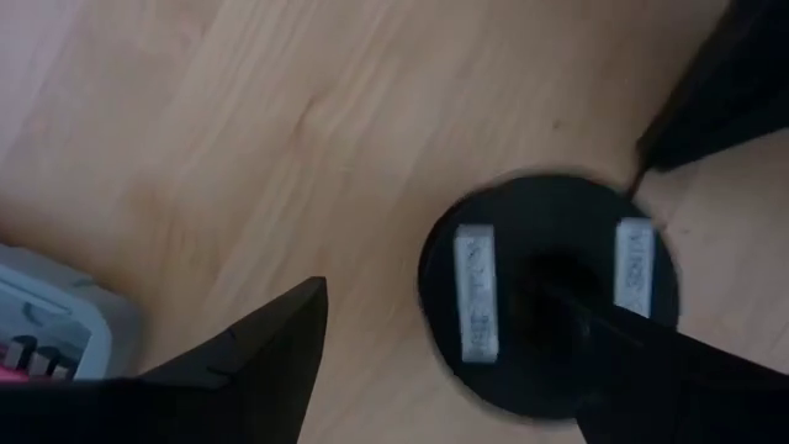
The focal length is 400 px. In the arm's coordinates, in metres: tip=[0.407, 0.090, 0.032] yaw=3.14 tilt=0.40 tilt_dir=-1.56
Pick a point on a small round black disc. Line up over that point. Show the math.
Small round black disc: pixel (551, 296)
Spot straight below the gripper: (430, 289)
Offset right in the picture ≈ 0.028 m
Offset up in the picture ≈ 0.001 m
Picture right, in the arm's axes = (cos(yaw), sin(yaw)) = (cos(3.14), sin(3.14)) = (-1.000, 0.002)
Picture up, in the arm's axes = (-sin(yaw), cos(yaw)) = (-0.002, -1.000)
Move = offset right · picture right + offset up · picture up = 0.028 · (-1.000, 0.002) + 0.001 · (-0.002, -1.000) = (-0.028, -0.001) m
New position = tip + move = (0.407, 0.090) + (-0.028, -0.001) = (0.379, 0.089) m
Distance to move = √((-0.028)² + (-0.001)²) = 0.028 m
Already lined up (within 0.02 m)? 0.028 ≥ 0.02, so no
